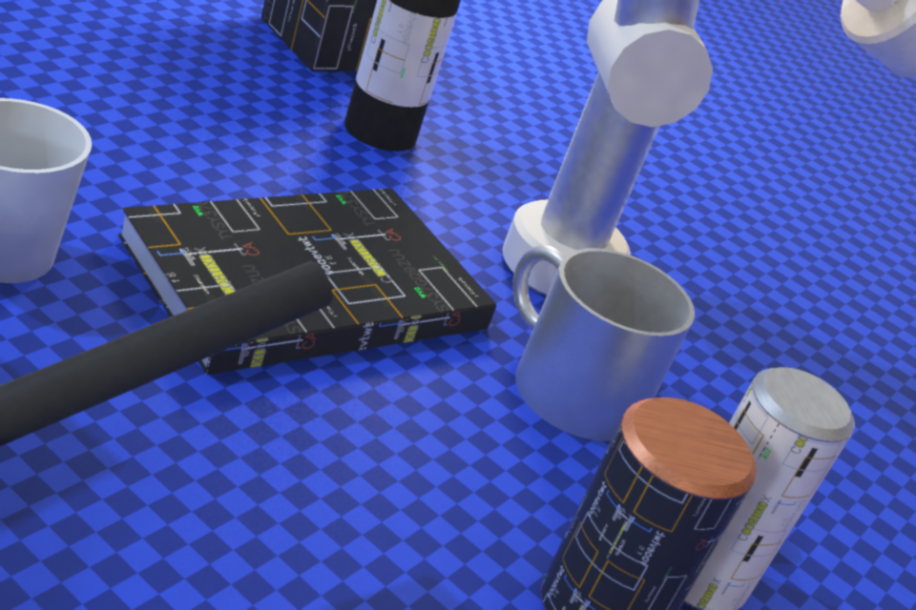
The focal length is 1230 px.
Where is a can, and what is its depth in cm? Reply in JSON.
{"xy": [789, 473], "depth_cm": 59.3}
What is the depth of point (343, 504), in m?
0.640
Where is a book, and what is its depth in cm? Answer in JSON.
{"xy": [332, 231], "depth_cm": 81.0}
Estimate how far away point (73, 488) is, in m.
0.595
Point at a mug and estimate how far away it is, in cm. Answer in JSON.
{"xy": [590, 350], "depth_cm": 71.2}
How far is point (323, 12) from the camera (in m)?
1.011
